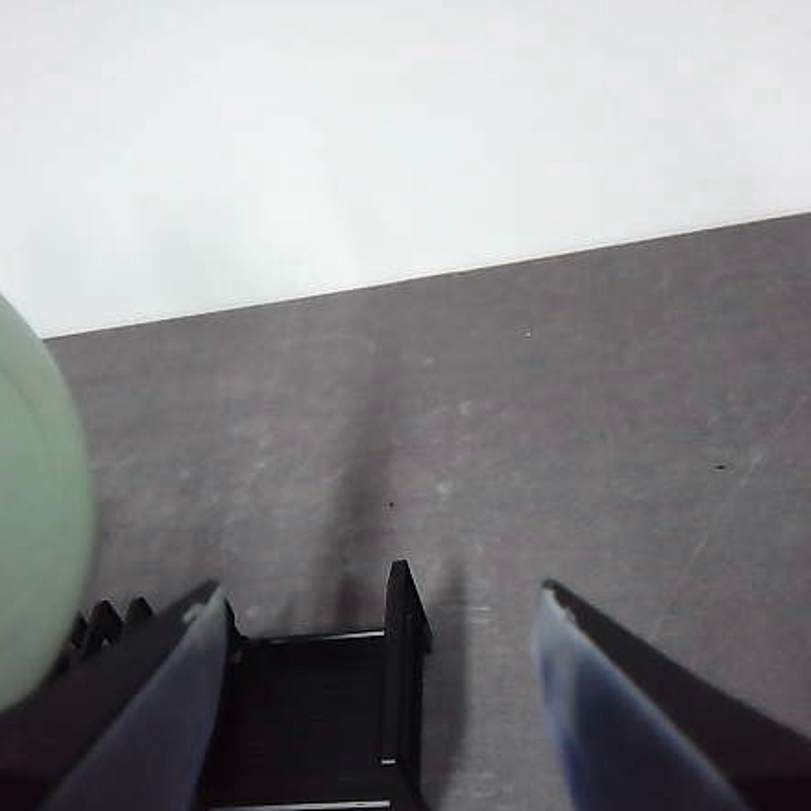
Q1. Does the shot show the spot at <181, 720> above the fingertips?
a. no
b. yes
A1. a. no

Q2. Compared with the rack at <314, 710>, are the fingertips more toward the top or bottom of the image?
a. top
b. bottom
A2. a. top

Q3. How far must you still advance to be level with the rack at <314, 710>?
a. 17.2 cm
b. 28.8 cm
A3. b. 28.8 cm

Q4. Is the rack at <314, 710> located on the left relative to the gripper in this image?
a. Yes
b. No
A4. a. Yes

